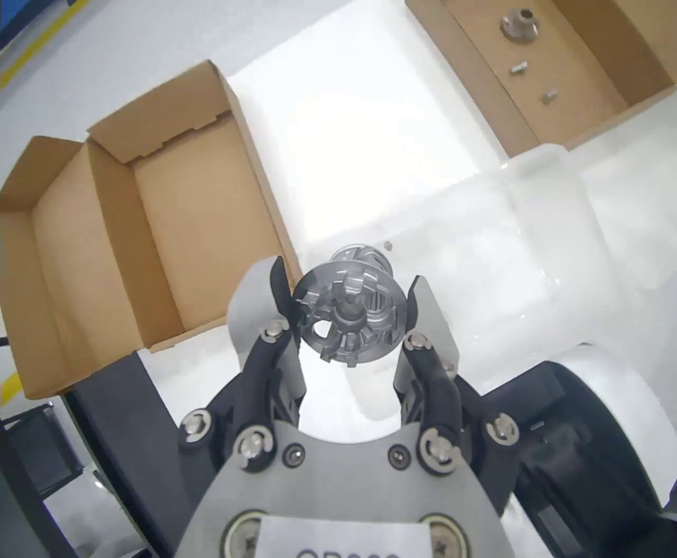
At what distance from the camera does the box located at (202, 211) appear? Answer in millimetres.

378 millimeters.

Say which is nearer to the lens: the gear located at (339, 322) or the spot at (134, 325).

Pretty sure it's the gear located at (339, 322).

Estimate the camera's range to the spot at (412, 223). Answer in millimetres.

It's about 340 millimeters away.

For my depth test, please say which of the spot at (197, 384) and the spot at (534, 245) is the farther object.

The spot at (197, 384) is farther.

